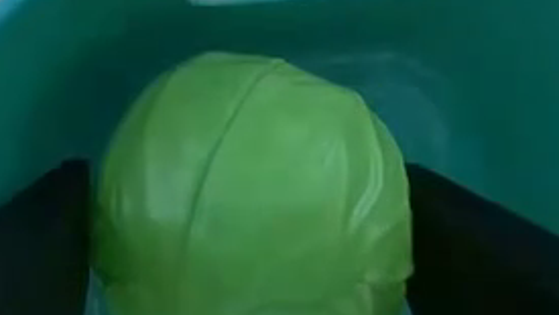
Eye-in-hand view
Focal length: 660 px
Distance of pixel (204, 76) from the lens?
9.4 centimeters.

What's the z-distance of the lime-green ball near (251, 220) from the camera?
Close to 8.7 centimeters.

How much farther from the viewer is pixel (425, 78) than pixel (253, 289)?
5.0 centimeters behind.

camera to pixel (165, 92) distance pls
Estimated at 9.3 centimeters.

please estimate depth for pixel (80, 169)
Close to 9.9 centimeters.

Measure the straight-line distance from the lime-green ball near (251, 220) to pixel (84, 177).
Roughly 2.8 centimeters in a straight line.

